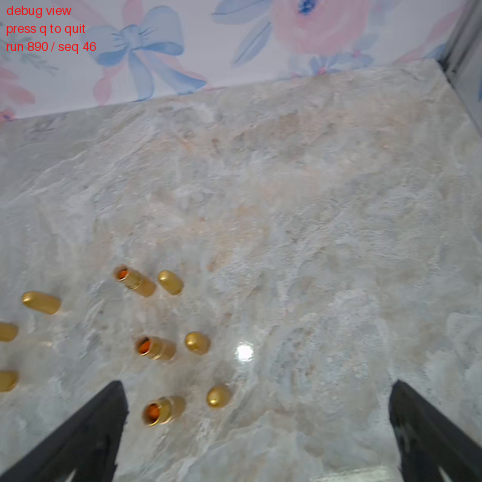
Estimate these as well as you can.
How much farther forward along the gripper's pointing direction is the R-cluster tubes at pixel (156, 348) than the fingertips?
The R-cluster tubes at pixel (156, 348) is 4.6 inches ahead.
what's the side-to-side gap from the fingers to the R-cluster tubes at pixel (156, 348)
It's 3.9 inches left.
